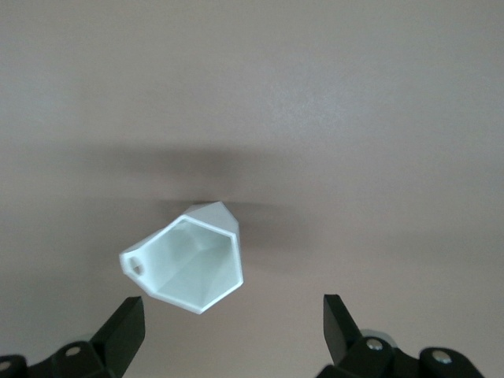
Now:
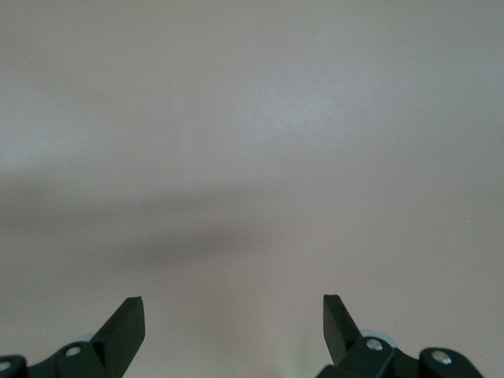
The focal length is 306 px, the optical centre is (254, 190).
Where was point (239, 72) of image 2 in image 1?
[204, 23]
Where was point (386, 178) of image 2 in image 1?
[427, 258]
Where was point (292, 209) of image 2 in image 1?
[259, 281]
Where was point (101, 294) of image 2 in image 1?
out of view
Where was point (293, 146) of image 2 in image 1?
[279, 177]
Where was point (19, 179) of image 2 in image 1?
out of view
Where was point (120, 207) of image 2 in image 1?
out of view
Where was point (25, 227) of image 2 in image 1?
out of view
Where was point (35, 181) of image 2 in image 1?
out of view
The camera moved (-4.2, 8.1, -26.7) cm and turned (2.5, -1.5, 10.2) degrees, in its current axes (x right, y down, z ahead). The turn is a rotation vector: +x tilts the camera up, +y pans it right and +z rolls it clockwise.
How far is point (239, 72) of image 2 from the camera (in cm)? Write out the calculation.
In image 1: (204, 23)
Lens distortion: small
With the camera's turn undone = (204, 23) rotated by (-2.5, 1.5, -10.2) degrees = (186, 51)
Shift in x = 186 - 239 = -53 px
Pixels from centre = 186 - 254 = -68 px
Depth = (focal length × move right - pixels from centre × move ahead) / shift = (306 × (-4.2) - (-68) × (-26.7)) / (-53) = (-1285.2 - 1815.6) / (-53) = -3100.8 / (-53) = 58.5 cm
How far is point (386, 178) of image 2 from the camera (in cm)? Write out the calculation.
In image 1: (427, 258)
Lens distortion: small
With the camera's turn undone = (427, 258) rotated by (-2.5, 1.5, -10.2) degrees = (450, 240)
Shift in x = 450 - 386 = 64 px
Pixels from centre = 450 - 254 = 196 px
Depth = (focal length × move right - pixels from centre × move ahead) / shift = (306 × (-4.2) - 196 × (-26.7)) / 64 = (-1285.2 - (-5233.2)) / 64 = 3948 / 64 = 61.7 cm
